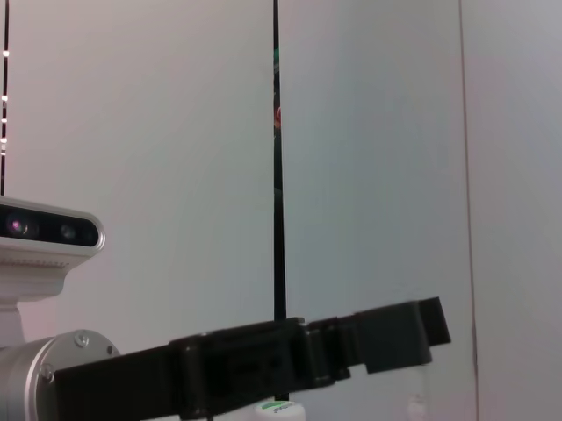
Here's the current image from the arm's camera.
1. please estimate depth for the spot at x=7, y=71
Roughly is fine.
68 cm
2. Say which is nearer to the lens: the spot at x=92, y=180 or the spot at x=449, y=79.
the spot at x=449, y=79
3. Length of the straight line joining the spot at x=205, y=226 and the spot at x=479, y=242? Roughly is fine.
43 cm
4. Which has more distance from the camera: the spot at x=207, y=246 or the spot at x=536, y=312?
the spot at x=207, y=246
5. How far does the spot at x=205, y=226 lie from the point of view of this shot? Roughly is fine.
82 cm
